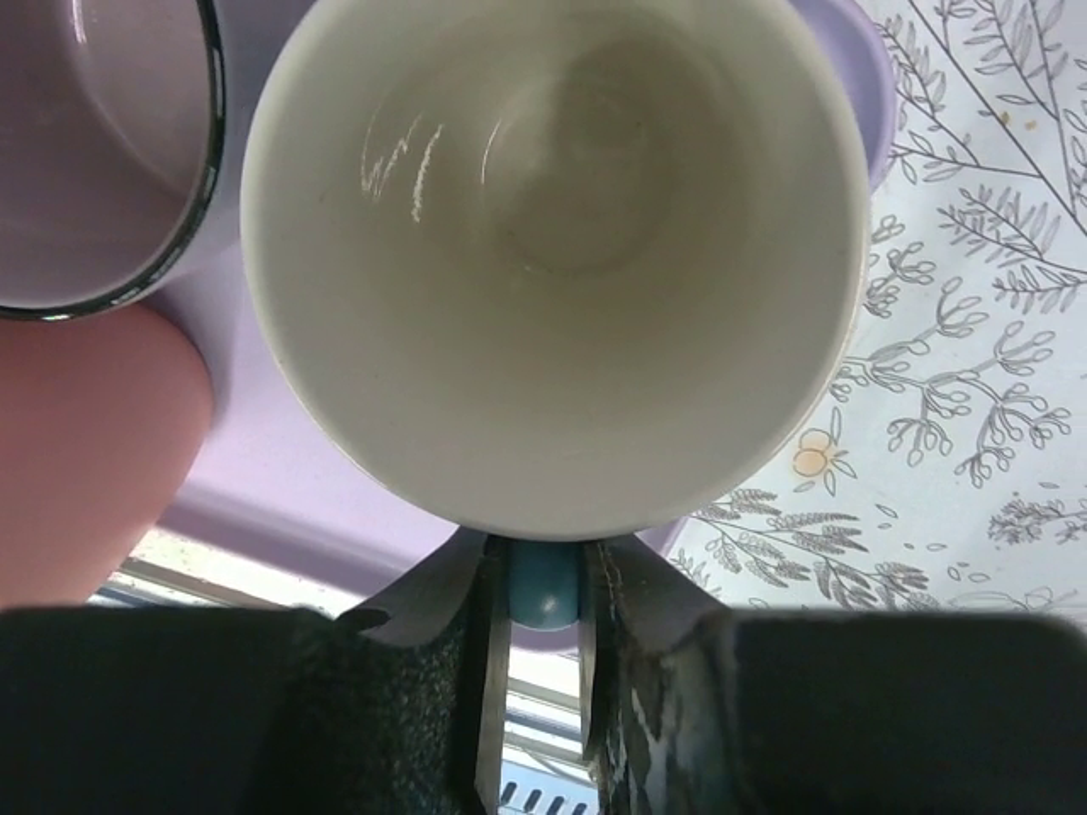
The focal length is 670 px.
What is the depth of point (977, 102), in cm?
16.5
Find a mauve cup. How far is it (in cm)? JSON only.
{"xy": [126, 94], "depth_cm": 18.0}
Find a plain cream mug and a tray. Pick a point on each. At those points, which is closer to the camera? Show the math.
Plain cream mug: at (552, 233), depth ≈ 16.0 cm
Tray: at (274, 496), depth ≈ 23.9 cm
Comparison: 16.0 < 23.9
Closer to the camera: plain cream mug
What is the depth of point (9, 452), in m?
0.137
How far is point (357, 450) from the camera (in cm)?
9.7
